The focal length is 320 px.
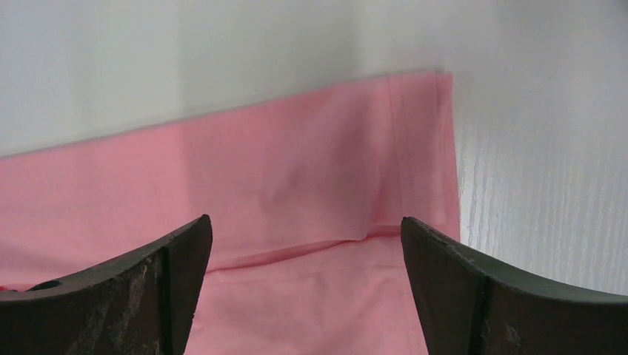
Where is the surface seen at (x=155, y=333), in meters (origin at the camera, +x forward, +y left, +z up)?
(0.094, 0.047, -0.046)

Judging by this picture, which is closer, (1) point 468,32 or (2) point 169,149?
(1) point 468,32

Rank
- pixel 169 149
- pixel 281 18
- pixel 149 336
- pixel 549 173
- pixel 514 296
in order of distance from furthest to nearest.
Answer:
pixel 169 149, pixel 281 18, pixel 549 173, pixel 149 336, pixel 514 296

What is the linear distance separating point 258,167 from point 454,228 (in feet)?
0.409

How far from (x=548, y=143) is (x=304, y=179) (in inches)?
5.39

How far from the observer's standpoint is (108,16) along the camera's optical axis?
8.48 inches

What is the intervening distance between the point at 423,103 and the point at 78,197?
25.1 centimetres

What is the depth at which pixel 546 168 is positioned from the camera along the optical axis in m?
0.172

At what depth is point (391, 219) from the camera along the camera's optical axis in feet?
0.630

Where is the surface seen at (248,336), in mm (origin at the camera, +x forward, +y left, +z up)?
(219, 45, -108)

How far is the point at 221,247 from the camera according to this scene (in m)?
0.216

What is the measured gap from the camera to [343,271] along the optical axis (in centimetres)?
20.1

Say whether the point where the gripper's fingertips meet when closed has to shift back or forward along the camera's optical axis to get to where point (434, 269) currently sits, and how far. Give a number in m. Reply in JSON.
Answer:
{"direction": "back", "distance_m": 0.039}

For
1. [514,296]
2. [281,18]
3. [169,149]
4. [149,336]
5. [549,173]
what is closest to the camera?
[514,296]

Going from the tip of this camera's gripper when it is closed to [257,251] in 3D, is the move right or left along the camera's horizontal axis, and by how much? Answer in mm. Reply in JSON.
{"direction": "left", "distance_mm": 34}

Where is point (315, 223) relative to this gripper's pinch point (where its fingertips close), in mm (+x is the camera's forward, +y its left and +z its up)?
(53, -4, -7)

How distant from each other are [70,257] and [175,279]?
0.646 feet

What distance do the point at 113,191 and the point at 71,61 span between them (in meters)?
0.097

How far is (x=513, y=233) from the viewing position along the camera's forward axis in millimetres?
179

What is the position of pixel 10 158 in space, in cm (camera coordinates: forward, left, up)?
(24.4, 23.4, 1.6)

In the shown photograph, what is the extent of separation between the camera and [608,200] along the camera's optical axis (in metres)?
0.168

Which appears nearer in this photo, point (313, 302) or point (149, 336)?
point (149, 336)

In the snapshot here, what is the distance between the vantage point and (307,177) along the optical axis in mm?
200

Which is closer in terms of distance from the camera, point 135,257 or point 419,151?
point 135,257

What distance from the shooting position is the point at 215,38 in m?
0.202

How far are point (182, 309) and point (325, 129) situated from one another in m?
0.124

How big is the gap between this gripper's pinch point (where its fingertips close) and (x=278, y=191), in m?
0.060
